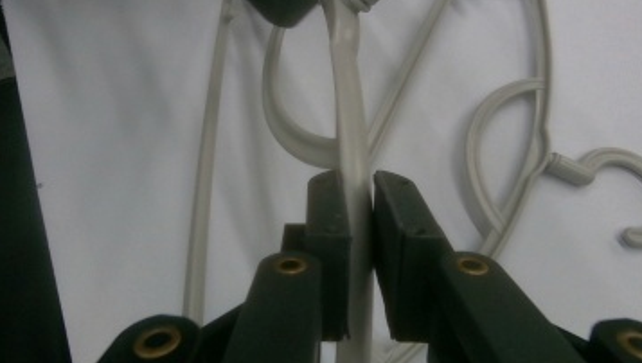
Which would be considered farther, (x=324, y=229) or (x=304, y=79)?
(x=304, y=79)

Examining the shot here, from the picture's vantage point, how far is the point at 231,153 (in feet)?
0.81

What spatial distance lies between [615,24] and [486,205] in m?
0.20

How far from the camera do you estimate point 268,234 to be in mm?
225

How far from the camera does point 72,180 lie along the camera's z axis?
0.775ft

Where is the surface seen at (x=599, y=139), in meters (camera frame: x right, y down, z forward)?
(0.184, -0.028, 0.255)

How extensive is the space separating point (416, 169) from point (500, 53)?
0.12 meters

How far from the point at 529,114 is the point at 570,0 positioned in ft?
0.41

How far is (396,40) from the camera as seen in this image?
0.940 feet

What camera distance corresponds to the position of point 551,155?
239mm

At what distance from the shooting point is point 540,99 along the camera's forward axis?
0.853 ft

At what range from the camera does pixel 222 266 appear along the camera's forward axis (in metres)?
0.22

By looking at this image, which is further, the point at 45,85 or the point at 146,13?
the point at 146,13

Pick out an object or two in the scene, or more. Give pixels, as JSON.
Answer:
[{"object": "lifted hanger", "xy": [349, 123]}]

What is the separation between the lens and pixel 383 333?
20.4cm

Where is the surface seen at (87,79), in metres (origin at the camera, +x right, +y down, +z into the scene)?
(-0.161, -0.070, 0.266)

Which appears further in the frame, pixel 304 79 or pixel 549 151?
pixel 304 79

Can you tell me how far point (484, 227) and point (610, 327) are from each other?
0.593ft
